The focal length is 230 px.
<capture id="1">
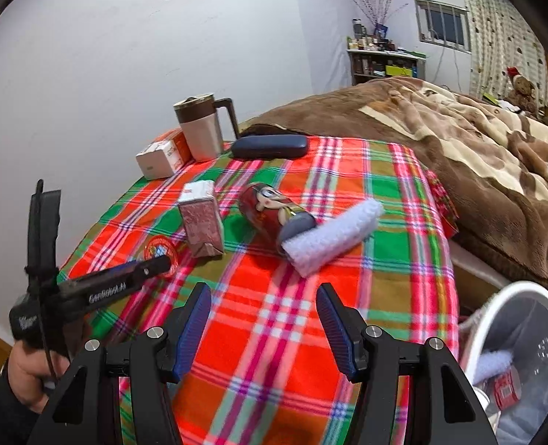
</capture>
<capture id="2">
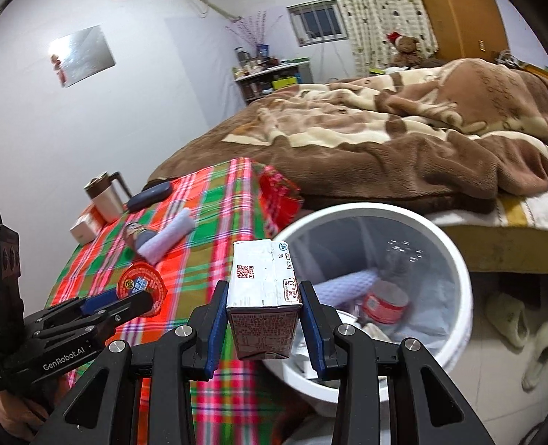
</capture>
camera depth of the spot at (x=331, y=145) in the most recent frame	62.4 cm.
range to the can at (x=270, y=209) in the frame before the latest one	22.4 cm.
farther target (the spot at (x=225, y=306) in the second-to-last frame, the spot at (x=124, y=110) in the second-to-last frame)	The spot at (x=124, y=110) in the second-to-last frame.
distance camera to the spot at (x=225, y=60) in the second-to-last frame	97.7 cm.
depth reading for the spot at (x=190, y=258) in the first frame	25.6 cm.
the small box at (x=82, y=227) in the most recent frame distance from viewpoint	46.8 cm.
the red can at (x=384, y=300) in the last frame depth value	24.5 cm.
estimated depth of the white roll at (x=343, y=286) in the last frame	29.6 cm.
